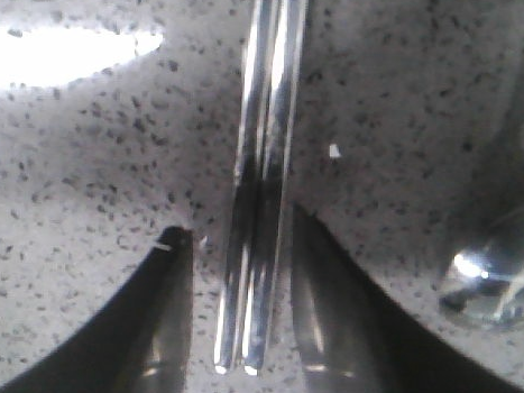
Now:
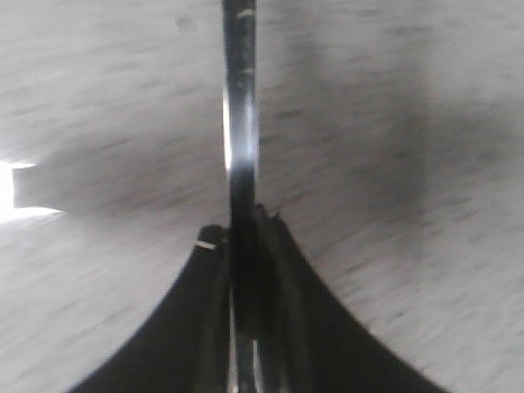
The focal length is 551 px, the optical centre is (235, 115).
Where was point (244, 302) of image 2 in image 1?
on the gripper
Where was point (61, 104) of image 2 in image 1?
out of view
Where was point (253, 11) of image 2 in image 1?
moved
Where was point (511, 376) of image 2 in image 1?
out of view
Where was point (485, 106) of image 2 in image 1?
out of view
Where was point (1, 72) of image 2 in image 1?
out of view
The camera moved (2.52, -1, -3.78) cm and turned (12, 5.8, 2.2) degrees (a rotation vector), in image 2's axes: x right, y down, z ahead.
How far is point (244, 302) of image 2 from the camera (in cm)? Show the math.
Match in image 1: it moves with the camera, so can't triangulate
Depth ≈ 10.2 cm
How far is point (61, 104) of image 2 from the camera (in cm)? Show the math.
Match in image 1: out of view, so can't triangulate
Depth ≈ 15.1 cm
